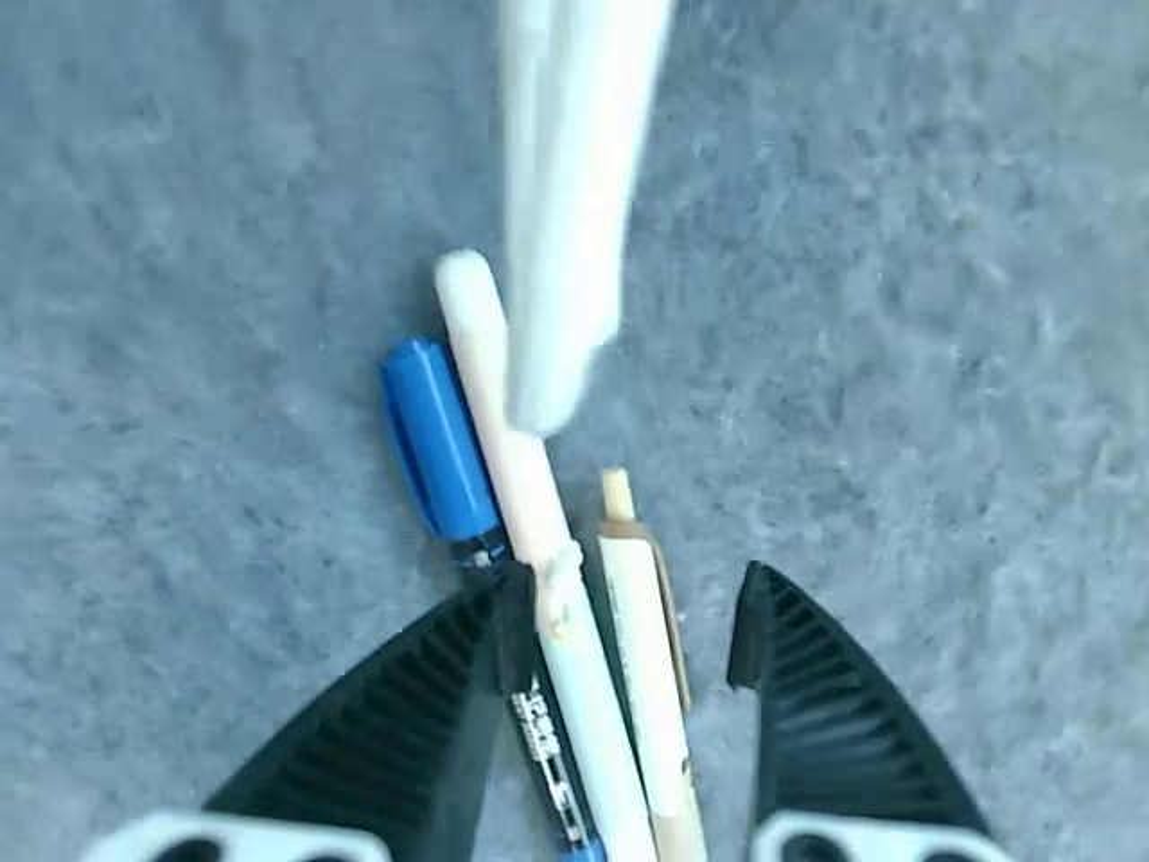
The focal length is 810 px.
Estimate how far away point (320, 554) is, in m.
0.168
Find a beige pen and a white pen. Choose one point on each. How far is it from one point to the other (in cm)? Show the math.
Beige pen: pixel (643, 629), depth ≈ 17.1 cm
White pen: pixel (512, 449), depth ≈ 16.1 cm
Offset in the image plane ≈ 4.7 cm
Depth offset = 17.1 - 16.1 = 1.0 cm
Straight-line distance = √(offset in the image plane² + depth offset²) = √(4.7² + 1.0²) = 4.8 cm
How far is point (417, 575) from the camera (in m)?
0.171
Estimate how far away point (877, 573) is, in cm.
18.3
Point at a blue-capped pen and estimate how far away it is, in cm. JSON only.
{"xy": [437, 439], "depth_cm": 15.8}
